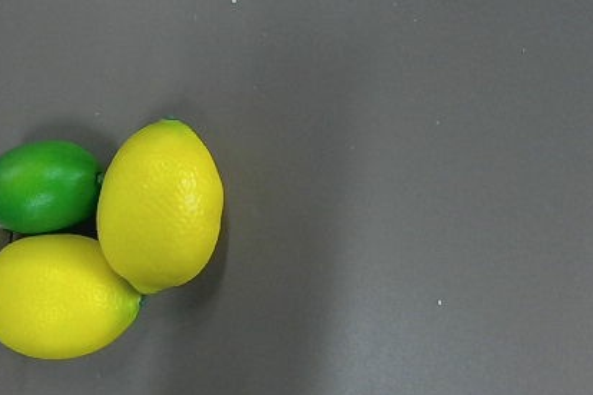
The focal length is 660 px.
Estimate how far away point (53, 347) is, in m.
0.348
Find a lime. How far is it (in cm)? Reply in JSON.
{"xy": [42, 182], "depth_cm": 36.5}
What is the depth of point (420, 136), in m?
0.357
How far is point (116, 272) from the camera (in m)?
0.357
